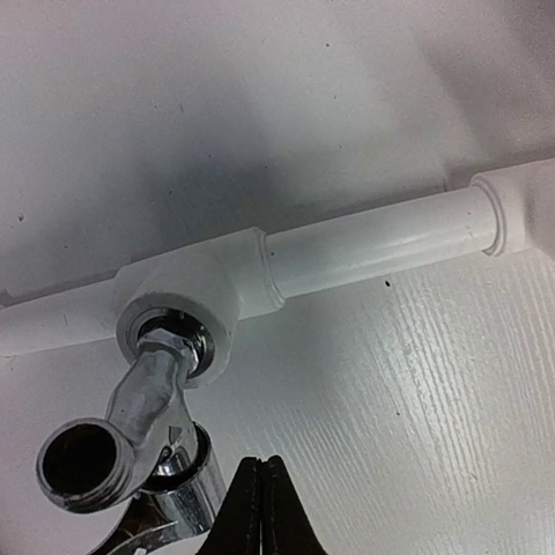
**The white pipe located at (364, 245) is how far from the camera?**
around 5.4 in

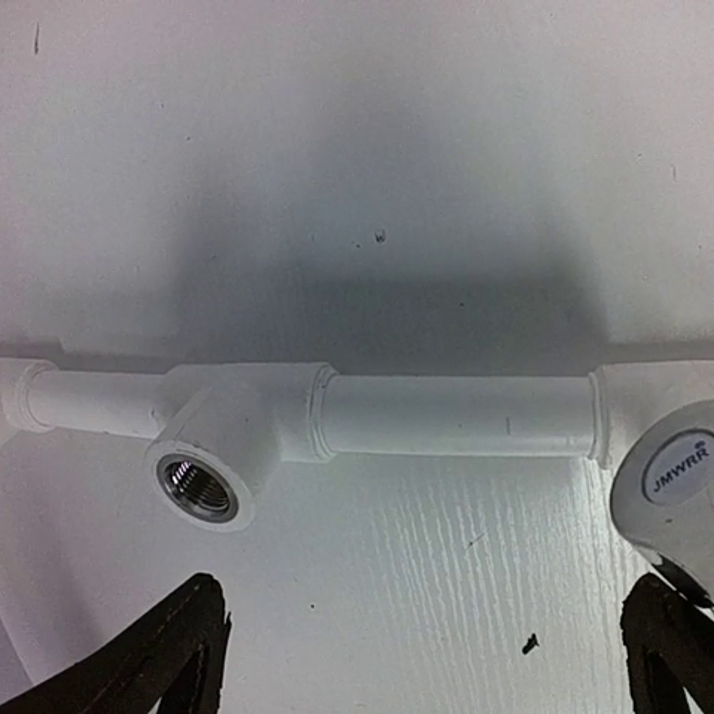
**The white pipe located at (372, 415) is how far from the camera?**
around 6.1 in

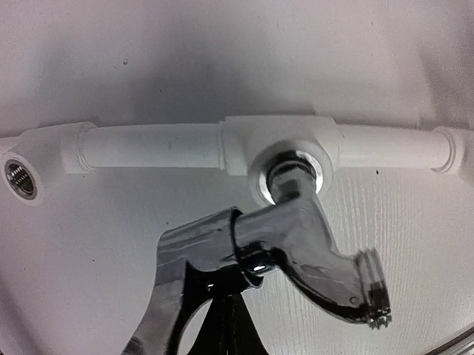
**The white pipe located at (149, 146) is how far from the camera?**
around 5.3 in

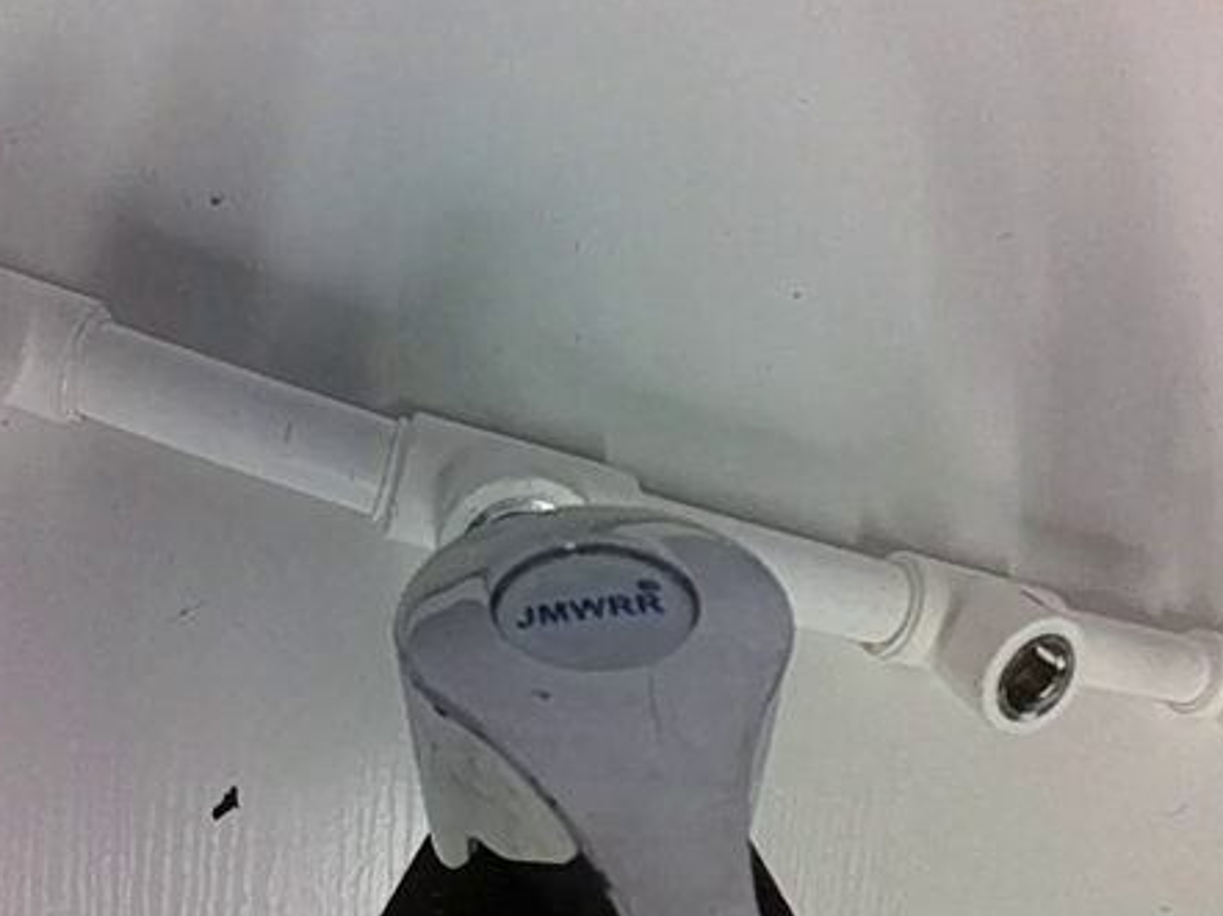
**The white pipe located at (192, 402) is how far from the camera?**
around 8.7 in

